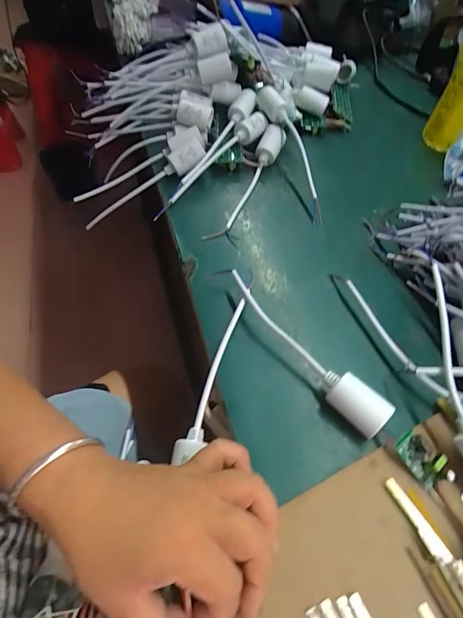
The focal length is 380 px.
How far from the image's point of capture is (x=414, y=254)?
37.6 centimetres

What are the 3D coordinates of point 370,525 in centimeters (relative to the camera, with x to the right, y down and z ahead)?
(8.9, 13.9, 24.5)

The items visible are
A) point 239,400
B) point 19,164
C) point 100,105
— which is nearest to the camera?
point 239,400

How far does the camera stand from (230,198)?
0.463 meters

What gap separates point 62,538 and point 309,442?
16.9 cm

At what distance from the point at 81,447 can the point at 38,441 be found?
0.025 meters

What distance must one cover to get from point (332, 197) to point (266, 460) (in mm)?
368

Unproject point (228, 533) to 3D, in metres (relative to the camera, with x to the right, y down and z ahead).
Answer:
(-0.001, 0.122, 0.206)

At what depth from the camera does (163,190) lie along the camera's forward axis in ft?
1.574

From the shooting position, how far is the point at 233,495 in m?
0.223

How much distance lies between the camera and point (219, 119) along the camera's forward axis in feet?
1.899

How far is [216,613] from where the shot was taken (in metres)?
0.197

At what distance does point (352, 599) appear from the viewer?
220mm

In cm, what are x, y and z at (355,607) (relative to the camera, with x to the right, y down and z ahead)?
(7.1, 17.1, 21.7)

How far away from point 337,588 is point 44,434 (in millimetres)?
199

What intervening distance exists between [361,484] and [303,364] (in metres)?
0.100

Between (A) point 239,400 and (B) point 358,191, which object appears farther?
(B) point 358,191

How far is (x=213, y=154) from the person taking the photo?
46.9 centimetres

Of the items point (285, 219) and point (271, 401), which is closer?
point (271, 401)

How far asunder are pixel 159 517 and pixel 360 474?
14.3cm

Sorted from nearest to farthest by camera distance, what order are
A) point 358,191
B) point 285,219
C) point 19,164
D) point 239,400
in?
point 239,400
point 285,219
point 358,191
point 19,164

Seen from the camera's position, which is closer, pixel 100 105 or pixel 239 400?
pixel 239 400

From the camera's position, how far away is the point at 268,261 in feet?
1.293
